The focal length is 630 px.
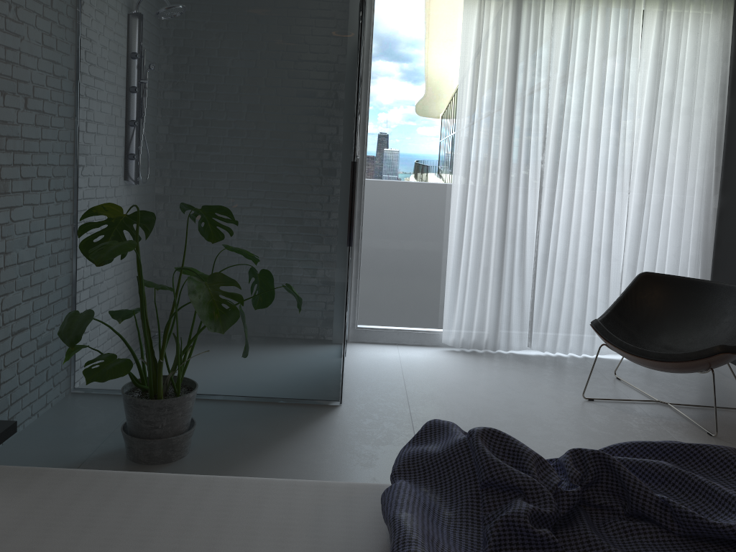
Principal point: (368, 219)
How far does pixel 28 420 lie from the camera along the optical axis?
287cm

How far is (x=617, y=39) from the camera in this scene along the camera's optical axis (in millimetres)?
4303

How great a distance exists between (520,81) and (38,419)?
3.46m

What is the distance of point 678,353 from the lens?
10.5 feet

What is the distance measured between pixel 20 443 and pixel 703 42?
15.1ft

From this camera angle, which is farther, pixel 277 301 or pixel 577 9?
pixel 577 9

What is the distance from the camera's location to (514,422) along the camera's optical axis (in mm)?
3200

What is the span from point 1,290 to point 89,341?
2.51 feet

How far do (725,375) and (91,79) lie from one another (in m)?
4.23

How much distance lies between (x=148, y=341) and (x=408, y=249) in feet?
7.68

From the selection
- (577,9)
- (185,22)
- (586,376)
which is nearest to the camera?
(185,22)

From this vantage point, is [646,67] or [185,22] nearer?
[185,22]

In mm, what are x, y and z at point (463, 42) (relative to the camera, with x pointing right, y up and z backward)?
(647, 1190, -4279)

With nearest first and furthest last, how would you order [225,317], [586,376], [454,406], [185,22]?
[225,317] < [185,22] < [454,406] < [586,376]

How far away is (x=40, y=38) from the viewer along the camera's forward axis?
280 cm

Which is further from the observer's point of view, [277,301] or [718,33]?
[718,33]

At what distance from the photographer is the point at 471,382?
379cm

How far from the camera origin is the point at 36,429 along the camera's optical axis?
283 centimetres

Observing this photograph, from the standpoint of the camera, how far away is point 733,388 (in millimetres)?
3938

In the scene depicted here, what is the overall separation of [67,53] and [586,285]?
3.48m

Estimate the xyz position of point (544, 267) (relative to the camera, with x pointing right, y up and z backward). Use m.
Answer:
(1.22, -0.33, -4.38)

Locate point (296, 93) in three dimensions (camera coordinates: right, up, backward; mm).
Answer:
(-358, 629, -3179)

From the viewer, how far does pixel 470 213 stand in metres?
4.37
